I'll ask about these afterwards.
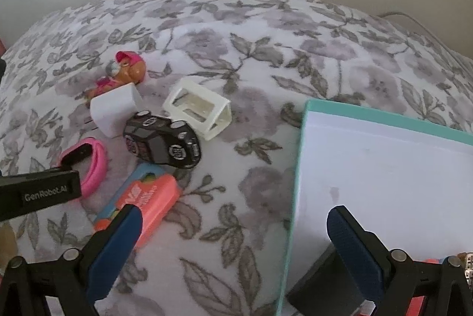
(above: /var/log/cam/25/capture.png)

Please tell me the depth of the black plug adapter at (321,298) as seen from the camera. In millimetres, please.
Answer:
98
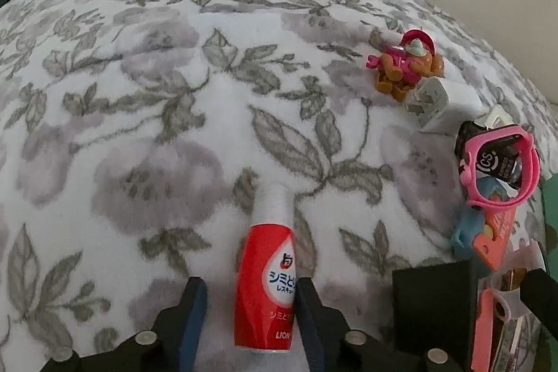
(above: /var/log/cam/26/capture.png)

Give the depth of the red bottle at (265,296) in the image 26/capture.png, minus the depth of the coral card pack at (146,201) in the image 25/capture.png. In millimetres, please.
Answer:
-38
